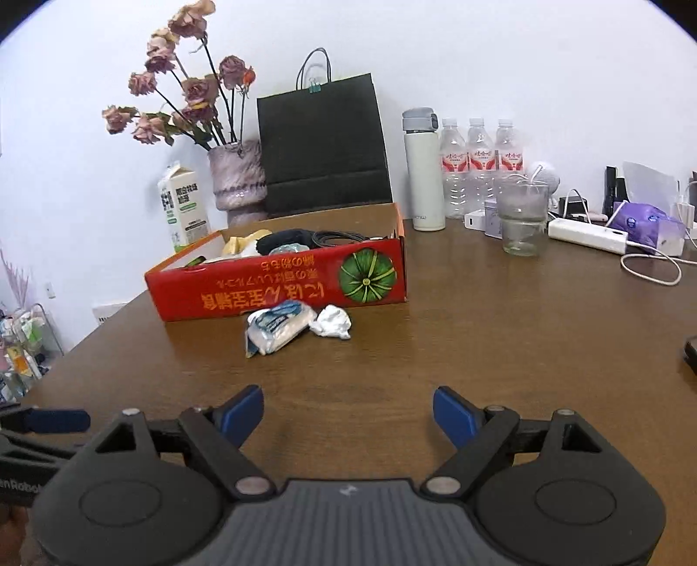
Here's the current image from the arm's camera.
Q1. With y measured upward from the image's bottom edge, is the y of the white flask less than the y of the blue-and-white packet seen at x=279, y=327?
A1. No

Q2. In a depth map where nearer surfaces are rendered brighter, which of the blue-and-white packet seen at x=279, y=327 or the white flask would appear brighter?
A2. The blue-and-white packet

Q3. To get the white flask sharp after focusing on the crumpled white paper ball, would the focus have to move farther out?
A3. Yes

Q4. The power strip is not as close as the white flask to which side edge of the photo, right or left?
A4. Left

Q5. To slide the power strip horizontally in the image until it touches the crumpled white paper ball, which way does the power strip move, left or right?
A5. Left

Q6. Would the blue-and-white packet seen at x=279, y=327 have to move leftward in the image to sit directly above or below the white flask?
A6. No

